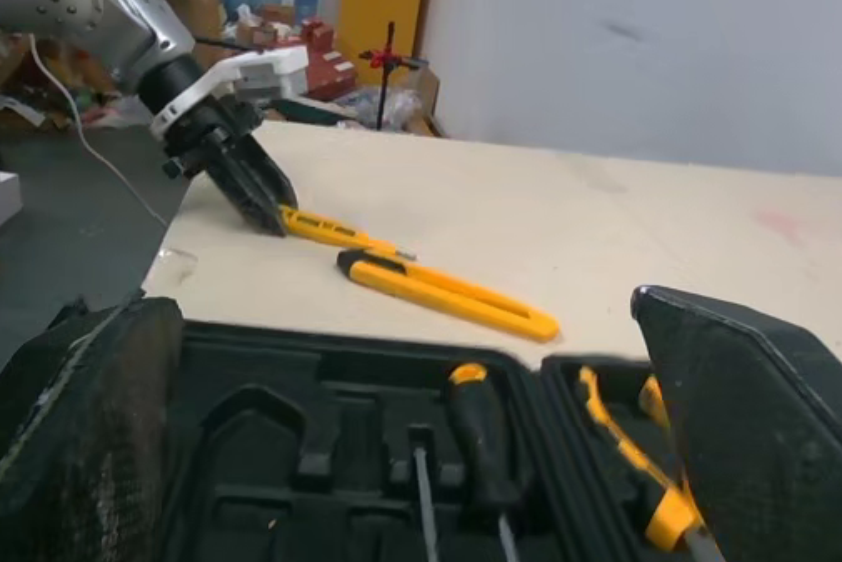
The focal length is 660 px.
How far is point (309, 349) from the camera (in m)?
0.30
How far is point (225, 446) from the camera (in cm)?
26.1
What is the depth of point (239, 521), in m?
0.23
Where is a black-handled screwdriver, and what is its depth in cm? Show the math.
Location: (477, 419)
Opposite edges: (478, 508), (519, 497)
Size in pixels = √((519 − 478)² + (508 − 497)²) = 42 px
Physical size ≈ 1.6 cm
Distance = focal length × physical size / size in pixels = 660 × 1.6 / 42 = 25.1 cm
